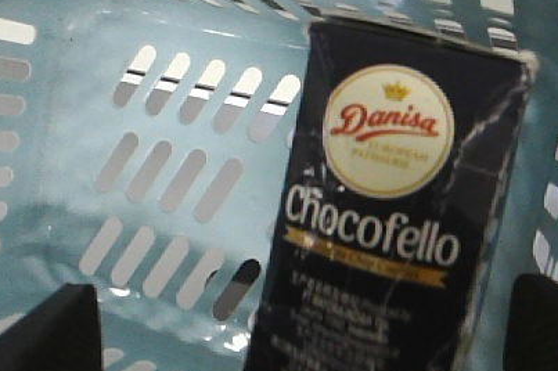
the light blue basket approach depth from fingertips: 0.207 m
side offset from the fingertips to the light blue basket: Left 0.123 m
